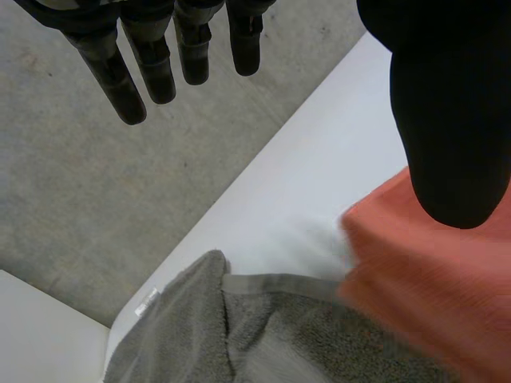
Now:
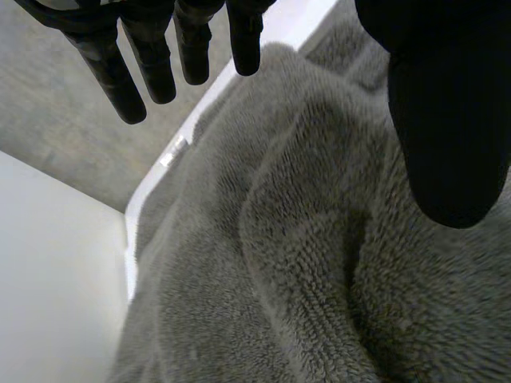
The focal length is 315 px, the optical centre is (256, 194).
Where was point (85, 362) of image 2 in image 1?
out of view
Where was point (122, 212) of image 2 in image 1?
[108, 327]
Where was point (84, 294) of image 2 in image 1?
out of view
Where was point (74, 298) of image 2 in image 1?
out of view
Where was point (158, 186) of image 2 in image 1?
[129, 333]
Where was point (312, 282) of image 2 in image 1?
out of view
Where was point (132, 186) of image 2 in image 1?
[120, 303]
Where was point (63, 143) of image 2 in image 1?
[68, 269]
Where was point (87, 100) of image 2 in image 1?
[92, 237]
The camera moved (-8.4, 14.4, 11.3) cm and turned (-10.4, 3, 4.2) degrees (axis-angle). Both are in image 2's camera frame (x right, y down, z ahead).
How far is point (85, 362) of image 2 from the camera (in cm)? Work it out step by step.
In image 1: out of view, so can't triangulate
Depth ~ 24.8 cm
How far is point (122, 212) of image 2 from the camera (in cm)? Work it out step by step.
In image 1: (108, 327)
Lens distortion: small
Corrected for the turn = (108, 327) rotated by (10.4, -3, -4.2) degrees = (105, 277)
Parallax in y = 277 - 212 = 65 px
Pixels from centre = 277 - 194 = 83 px
Depth = (focal length * move down - pixels from centre * move ahead) / parallax = (315 * 14.4 - 83 * 11.3) / 65 = (4536 - 937.9) / 65 = 3598.1 / 65 = 55.4 cm
